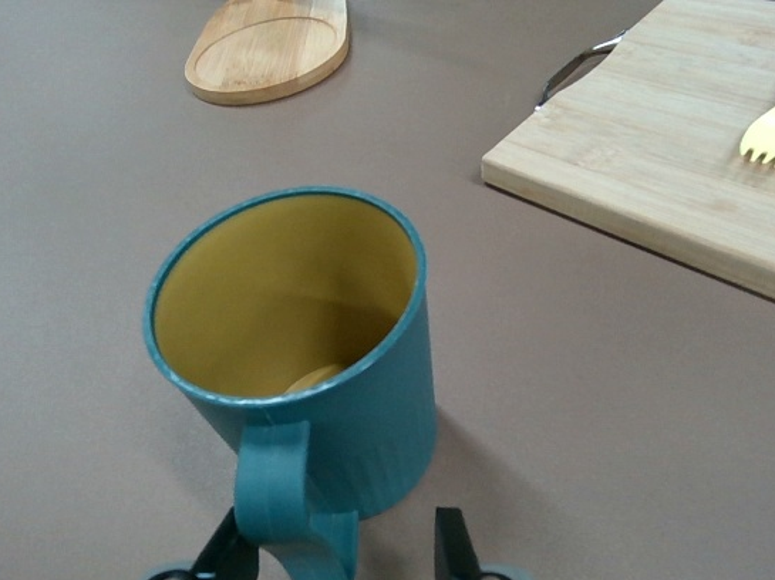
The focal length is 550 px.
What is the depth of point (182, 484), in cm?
23.2
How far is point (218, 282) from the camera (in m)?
0.19
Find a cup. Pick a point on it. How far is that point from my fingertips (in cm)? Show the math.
Where the fingertips would meet: pixel (343, 555), depth ≈ 16.4 cm
Cup: pixel (286, 312), depth ≈ 21.9 cm
Ahead = object depth − fingertip depth = 21.9 − 16.4 = 5.5 cm
Right of the fingertips ≈ -2.6 cm
Down from the fingertips ≈ -7.6 cm
Straight-line distance = √(ahead² + right² + down²) = √(5.5² + (-2.6)² + (-7.6)²) = 9.7 cm
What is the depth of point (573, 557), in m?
0.19
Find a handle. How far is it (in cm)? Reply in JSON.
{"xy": [283, 518], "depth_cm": 13.2}
